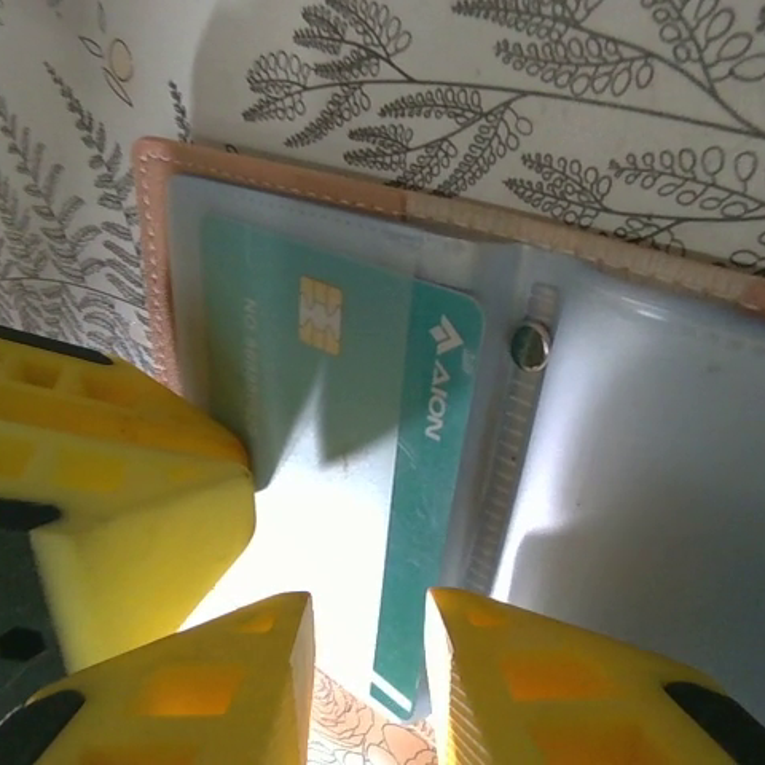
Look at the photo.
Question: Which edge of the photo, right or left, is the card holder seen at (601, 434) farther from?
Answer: left

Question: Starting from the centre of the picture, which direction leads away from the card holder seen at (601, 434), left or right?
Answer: left

